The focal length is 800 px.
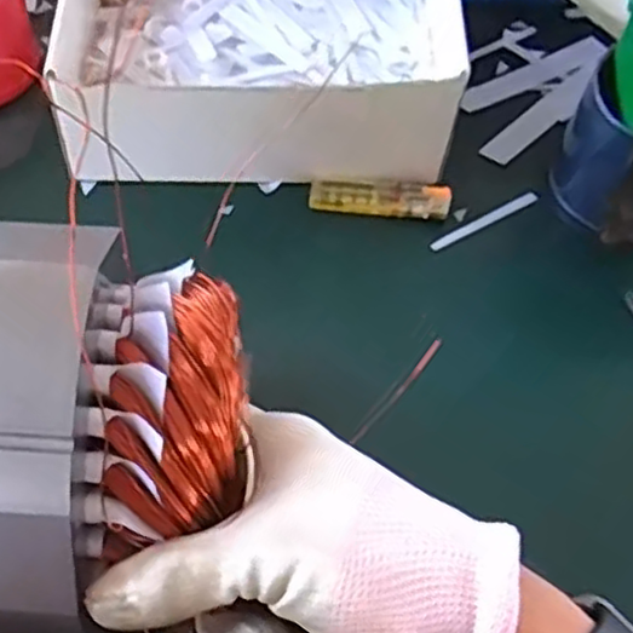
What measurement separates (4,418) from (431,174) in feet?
1.239

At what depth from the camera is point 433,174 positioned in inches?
21.23

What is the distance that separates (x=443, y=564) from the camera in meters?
0.217

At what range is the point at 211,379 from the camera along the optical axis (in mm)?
253

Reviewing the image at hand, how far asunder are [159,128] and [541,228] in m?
0.243

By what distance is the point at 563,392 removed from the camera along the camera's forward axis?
1.610ft

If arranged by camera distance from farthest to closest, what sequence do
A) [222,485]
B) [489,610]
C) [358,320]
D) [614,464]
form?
1. [358,320]
2. [614,464]
3. [222,485]
4. [489,610]

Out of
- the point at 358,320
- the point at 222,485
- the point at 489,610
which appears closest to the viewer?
the point at 489,610

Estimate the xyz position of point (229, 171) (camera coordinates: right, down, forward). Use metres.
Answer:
(-0.056, -0.088, 0.521)

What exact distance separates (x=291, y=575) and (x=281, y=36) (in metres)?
0.422

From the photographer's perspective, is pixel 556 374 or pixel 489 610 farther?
pixel 556 374

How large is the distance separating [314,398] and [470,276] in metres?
0.121

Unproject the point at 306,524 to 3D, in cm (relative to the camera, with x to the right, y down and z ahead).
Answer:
(-0.3, 6.0, 22.6)

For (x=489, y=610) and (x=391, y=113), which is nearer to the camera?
(x=489, y=610)

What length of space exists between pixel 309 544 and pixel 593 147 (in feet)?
1.229

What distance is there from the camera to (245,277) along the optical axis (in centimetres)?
52.3

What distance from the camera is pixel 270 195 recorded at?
21.14 inches

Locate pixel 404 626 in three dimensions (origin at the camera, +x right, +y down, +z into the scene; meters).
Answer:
(0.025, 0.085, 0.215)

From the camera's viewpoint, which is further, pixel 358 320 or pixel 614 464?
pixel 358 320

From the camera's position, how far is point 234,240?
52.4 centimetres

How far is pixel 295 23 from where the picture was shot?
0.568 metres

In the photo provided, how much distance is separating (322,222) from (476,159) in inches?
4.45

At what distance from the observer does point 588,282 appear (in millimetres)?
516
